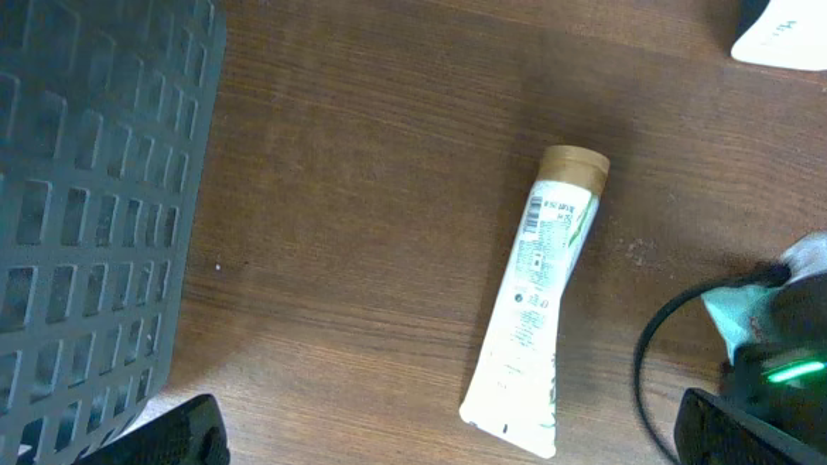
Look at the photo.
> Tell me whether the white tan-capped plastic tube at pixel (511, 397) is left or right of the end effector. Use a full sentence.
With respect to the fingers, the white tan-capped plastic tube at pixel (511, 397) is located on the right.
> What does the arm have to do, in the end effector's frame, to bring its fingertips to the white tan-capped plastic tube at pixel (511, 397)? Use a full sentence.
Measured from the fingertips in the tool frame, the white tan-capped plastic tube at pixel (511, 397) lies 1.6 inches right, 6.3 inches down and 6.9 inches forward.
